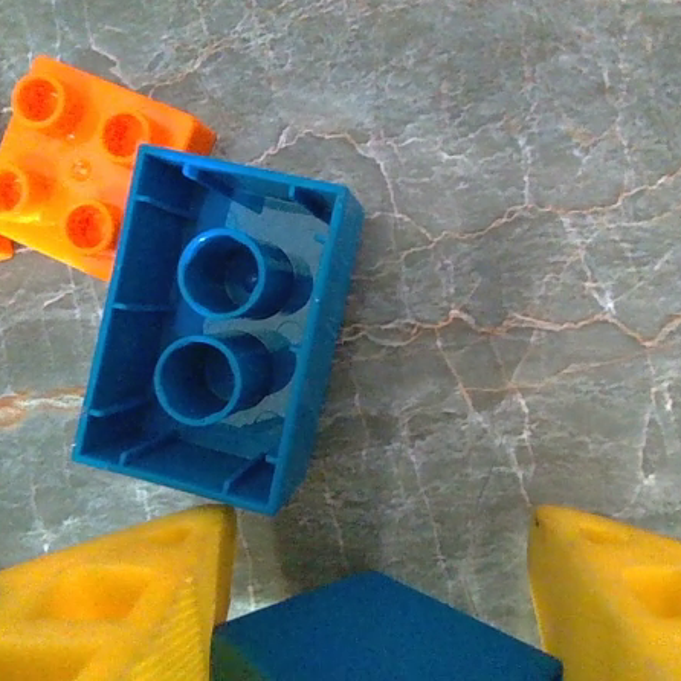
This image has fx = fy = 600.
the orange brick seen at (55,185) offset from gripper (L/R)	5.7 cm to the left
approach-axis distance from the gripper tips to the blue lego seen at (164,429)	1.4 cm
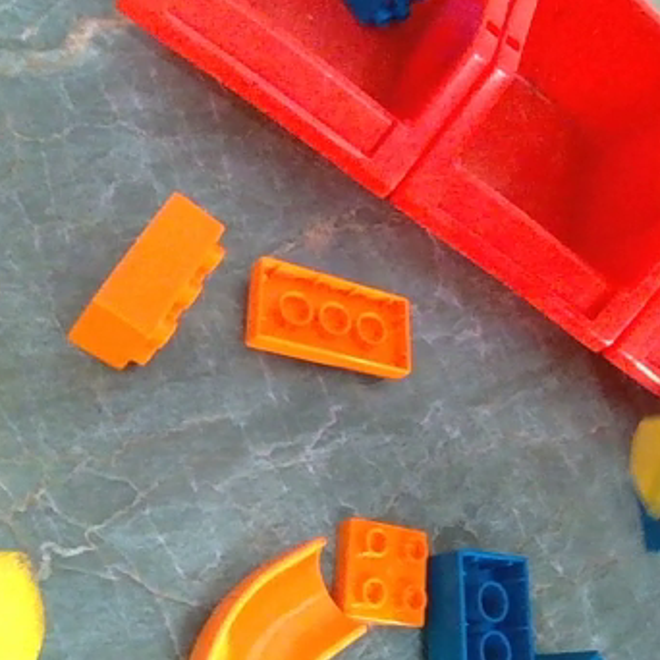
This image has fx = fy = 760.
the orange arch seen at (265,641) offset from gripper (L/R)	4.0 cm to the left
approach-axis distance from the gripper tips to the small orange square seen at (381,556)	12.0 cm
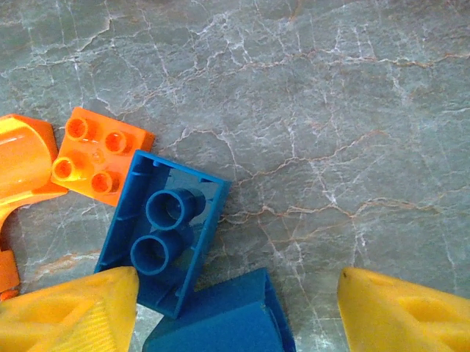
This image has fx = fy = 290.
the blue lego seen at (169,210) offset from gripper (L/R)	2.6 cm to the left
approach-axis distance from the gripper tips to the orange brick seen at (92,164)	3.1 cm
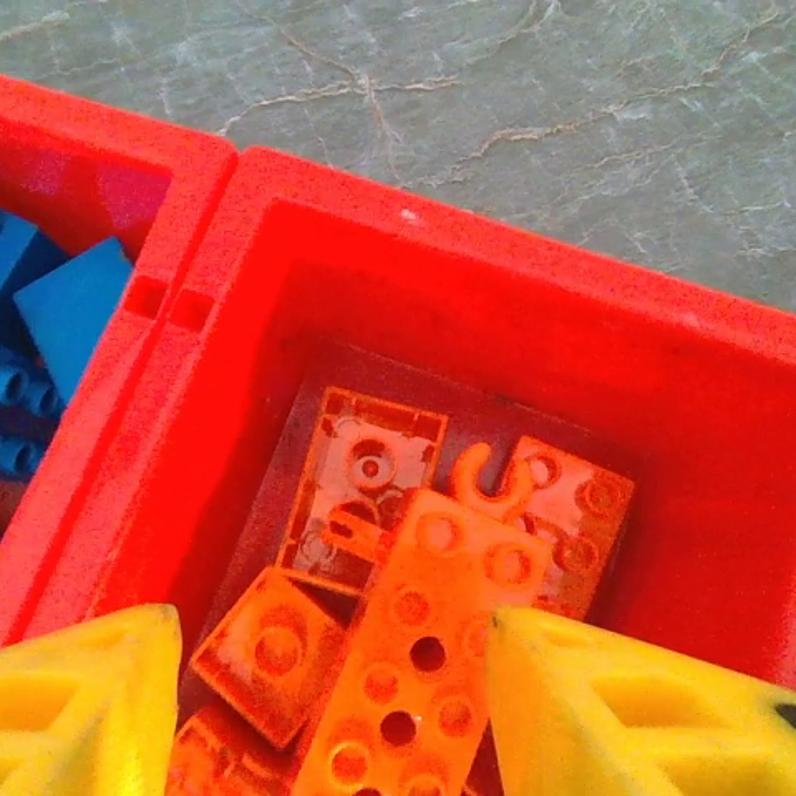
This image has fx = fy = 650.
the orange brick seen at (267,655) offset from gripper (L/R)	1.6 cm to the left
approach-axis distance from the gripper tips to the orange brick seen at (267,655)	4.8 cm
